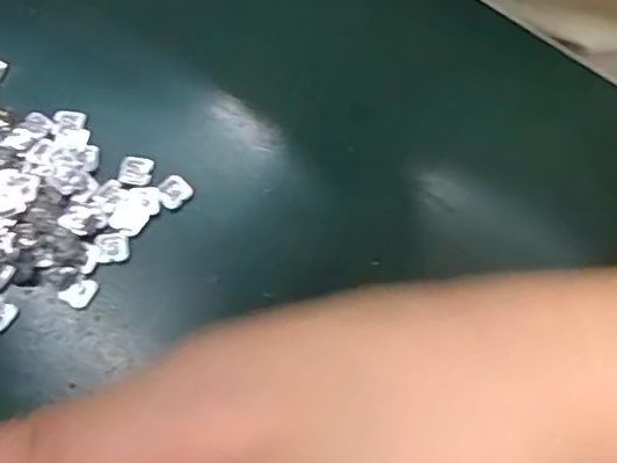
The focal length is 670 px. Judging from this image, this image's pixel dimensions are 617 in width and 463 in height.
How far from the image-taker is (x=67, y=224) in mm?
219

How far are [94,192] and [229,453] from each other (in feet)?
0.469

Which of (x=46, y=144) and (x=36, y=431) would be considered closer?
(x=36, y=431)

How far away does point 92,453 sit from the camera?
0.355ft

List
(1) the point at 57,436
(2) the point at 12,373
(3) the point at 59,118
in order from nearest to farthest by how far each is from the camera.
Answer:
(1) the point at 57,436 → (2) the point at 12,373 → (3) the point at 59,118

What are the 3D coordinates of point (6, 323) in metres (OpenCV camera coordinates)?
(-0.098, 0.030, 0.210)

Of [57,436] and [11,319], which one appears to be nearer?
[57,436]

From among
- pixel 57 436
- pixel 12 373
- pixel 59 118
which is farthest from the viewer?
pixel 59 118

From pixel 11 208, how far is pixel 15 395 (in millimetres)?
61

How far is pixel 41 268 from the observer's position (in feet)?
0.709

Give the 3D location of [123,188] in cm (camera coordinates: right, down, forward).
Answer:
(-6.4, -1.5, 22.6)

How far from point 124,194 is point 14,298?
0.050 meters

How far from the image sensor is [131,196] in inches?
8.89

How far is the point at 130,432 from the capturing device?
109mm

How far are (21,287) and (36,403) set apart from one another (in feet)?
0.125

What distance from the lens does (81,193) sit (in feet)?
0.734

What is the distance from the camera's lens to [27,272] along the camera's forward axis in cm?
21.6

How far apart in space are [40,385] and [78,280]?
0.118 feet

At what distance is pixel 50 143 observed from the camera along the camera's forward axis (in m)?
0.229

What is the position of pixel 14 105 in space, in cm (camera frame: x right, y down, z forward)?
(-10.5, -4.5, 23.3)

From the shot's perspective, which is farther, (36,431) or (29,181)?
(29,181)

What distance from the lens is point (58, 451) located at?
4.24 inches
